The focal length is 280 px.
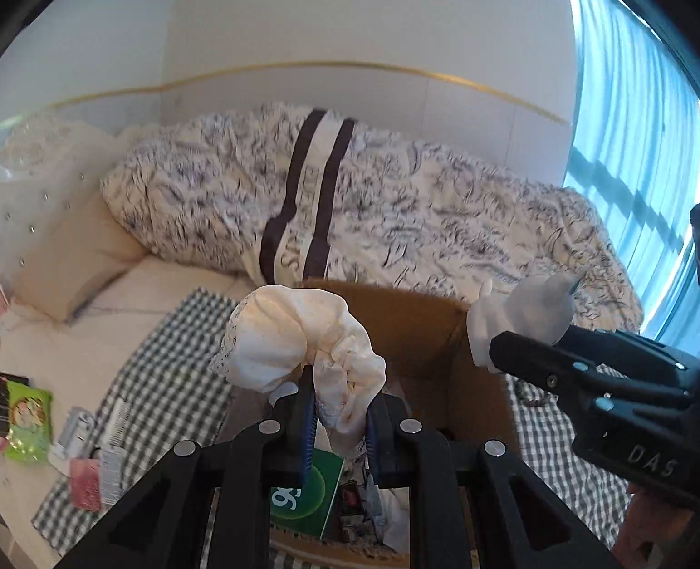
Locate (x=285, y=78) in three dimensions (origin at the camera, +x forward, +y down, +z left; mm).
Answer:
(964, -917, 268)

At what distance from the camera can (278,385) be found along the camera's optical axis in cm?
10.4

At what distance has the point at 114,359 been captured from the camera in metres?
0.334

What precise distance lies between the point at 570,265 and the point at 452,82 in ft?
2.868

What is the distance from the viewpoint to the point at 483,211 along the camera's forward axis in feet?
2.124

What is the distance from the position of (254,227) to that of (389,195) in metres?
0.352

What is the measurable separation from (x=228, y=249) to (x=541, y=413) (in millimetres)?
634

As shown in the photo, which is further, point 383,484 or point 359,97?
point 359,97

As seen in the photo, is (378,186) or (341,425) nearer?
(341,425)

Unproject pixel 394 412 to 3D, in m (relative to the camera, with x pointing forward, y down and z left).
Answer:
(0.087, 0.043, -0.015)

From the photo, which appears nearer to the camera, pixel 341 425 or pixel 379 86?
pixel 341 425

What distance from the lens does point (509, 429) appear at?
0.601ft

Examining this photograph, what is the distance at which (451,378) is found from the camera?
1.184 ft

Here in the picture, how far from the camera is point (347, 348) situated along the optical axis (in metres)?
0.106

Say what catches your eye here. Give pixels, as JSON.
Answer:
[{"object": "blue curtain", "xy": [630, 141]}]

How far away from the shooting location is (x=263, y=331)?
0.343 ft

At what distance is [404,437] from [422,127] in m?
1.213

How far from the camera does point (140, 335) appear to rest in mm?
392
